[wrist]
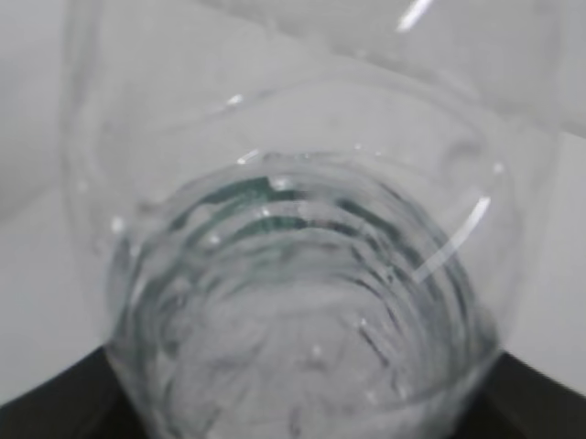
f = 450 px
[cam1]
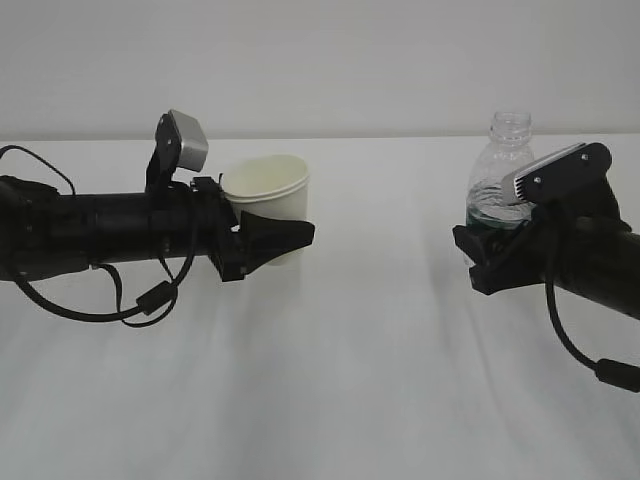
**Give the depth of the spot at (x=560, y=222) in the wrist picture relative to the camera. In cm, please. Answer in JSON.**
{"result_cm": 31.4}

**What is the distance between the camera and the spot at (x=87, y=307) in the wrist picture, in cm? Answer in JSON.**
{"result_cm": 22.7}

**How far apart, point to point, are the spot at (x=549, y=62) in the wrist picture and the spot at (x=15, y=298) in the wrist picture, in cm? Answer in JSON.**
{"result_cm": 41.2}

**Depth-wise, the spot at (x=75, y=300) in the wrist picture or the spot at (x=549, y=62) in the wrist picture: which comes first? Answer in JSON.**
{"result": "spot at (x=75, y=300) in the wrist picture"}

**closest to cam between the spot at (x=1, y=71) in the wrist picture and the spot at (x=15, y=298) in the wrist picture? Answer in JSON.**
{"result": "spot at (x=15, y=298) in the wrist picture"}

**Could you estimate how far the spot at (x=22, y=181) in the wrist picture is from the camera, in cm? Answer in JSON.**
{"result_cm": 27.7}

